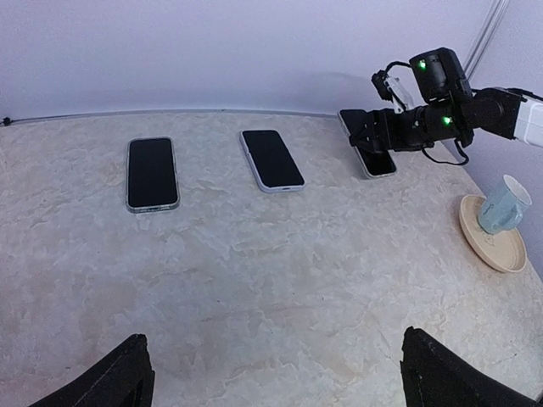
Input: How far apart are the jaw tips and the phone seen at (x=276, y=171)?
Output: The straight-line distance between the gripper tips and the phone seen at (x=276, y=171) is 39.1 cm.
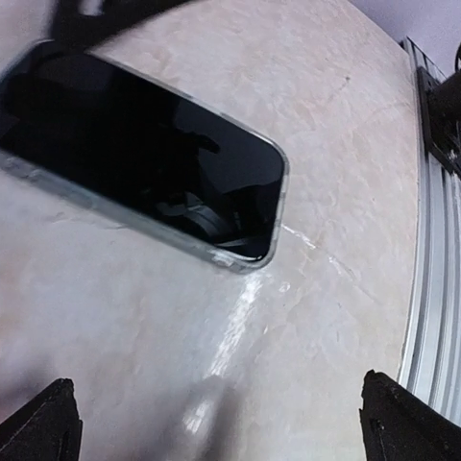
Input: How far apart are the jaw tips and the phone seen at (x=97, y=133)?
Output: The straight-line distance between the gripper tips and the phone is 12.1 cm.
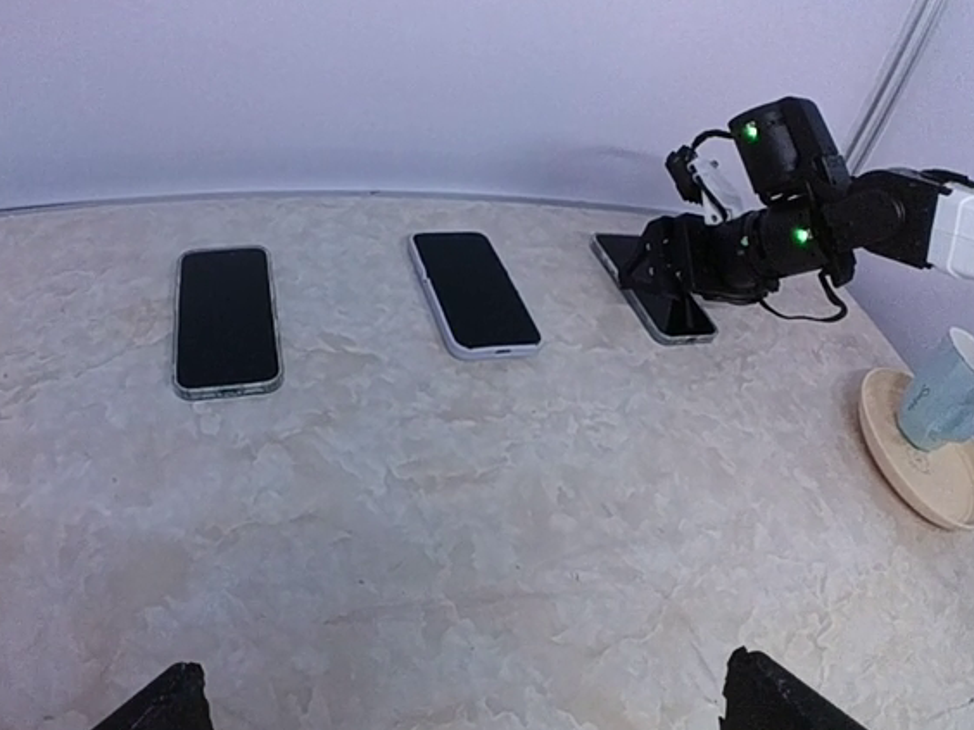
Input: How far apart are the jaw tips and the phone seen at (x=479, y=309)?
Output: The straight-line distance between the gripper tips and the phone seen at (x=479, y=309) is 39.3 cm.
